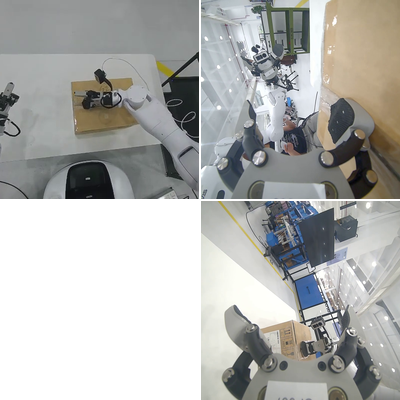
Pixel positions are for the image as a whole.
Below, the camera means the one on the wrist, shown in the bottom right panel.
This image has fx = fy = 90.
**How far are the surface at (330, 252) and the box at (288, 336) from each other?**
about 3.08 meters

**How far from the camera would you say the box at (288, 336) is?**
about 0.33 meters

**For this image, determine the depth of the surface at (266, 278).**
about 1.99 meters

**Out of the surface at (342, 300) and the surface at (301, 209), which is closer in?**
the surface at (301, 209)

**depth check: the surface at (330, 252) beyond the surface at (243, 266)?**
yep

